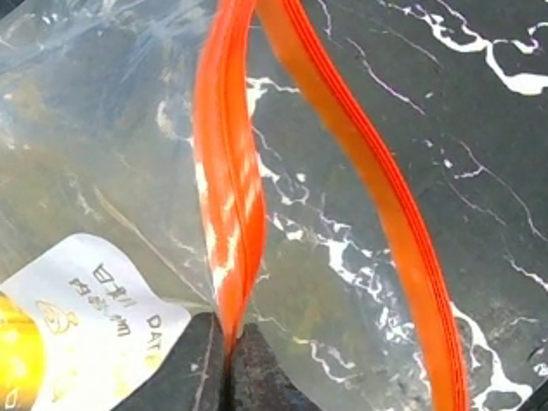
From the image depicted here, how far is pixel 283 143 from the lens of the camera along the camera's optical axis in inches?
14.16

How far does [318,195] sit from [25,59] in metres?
0.144

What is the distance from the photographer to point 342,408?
328mm

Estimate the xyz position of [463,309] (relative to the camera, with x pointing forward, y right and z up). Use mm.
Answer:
(350, 88, -49)

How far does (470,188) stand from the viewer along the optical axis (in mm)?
368

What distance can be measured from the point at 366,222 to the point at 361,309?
0.041 meters

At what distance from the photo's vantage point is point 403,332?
34.2 cm

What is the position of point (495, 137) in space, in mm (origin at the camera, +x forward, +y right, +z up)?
(378, 109, 33)

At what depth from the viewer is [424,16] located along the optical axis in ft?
1.284

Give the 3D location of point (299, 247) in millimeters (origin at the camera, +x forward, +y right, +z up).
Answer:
(346, 11, -19)

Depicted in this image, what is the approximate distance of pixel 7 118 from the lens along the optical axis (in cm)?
31.5

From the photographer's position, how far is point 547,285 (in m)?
0.360

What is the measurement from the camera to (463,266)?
1.168ft

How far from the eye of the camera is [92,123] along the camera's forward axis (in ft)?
1.030
